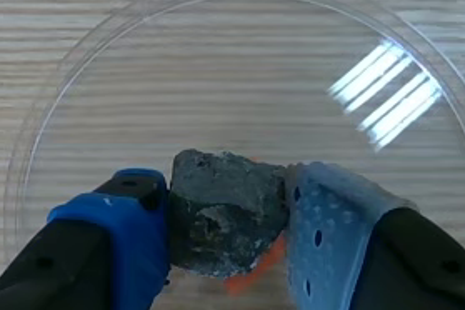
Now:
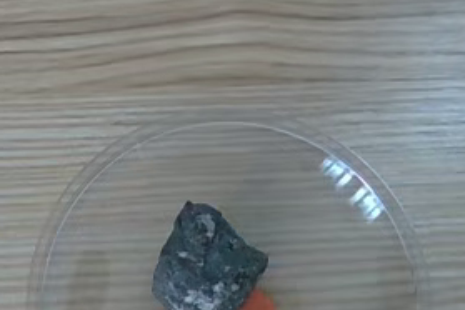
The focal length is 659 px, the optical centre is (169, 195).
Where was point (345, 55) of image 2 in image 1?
out of view
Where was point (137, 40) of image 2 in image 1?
out of view
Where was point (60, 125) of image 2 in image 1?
[40, 12]
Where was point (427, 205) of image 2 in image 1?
out of view
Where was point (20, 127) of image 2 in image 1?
out of view
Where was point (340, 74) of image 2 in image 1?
out of view
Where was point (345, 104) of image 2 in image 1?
out of view
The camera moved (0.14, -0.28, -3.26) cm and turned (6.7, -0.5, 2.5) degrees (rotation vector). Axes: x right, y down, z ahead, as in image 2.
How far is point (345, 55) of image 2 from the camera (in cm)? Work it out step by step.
Match in image 1: out of view, so can't triangulate
Depth by eye ≈ 17.2 cm
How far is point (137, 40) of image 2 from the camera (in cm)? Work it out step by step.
Match in image 1: out of view, so can't triangulate
Depth by eye ≈ 18.0 cm
